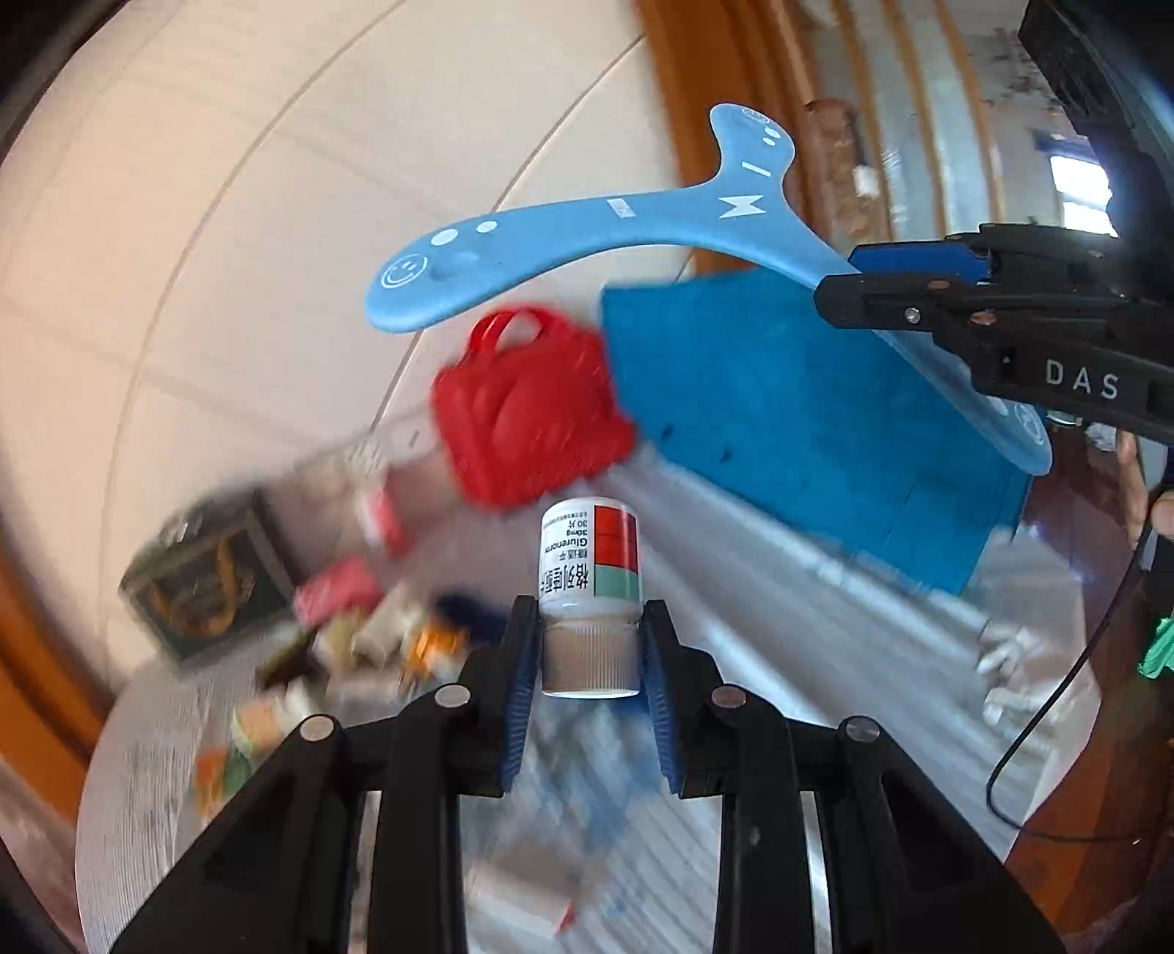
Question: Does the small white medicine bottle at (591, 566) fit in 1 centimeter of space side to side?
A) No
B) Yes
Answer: A) No

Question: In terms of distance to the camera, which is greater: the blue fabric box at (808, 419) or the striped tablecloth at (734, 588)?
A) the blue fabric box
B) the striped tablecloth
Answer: B) the striped tablecloth

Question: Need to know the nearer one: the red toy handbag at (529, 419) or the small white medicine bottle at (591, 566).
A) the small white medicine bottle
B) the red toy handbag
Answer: A) the small white medicine bottle

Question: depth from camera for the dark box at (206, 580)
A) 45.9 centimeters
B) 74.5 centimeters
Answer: A) 45.9 centimeters

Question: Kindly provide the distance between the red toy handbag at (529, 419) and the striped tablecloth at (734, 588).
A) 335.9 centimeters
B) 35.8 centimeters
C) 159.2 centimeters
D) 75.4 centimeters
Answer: B) 35.8 centimeters

